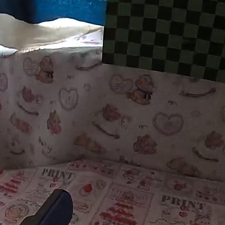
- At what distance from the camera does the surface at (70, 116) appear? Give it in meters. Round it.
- About 0.30 meters.
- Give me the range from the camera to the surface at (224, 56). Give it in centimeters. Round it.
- About 19 centimeters.
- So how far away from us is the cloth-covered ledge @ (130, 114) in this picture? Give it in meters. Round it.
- About 0.28 meters.
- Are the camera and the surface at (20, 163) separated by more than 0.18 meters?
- Yes.
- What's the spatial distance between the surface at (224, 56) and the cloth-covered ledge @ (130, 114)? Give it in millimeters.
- About 131 millimeters.
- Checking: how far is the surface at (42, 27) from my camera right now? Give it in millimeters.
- About 307 millimeters.
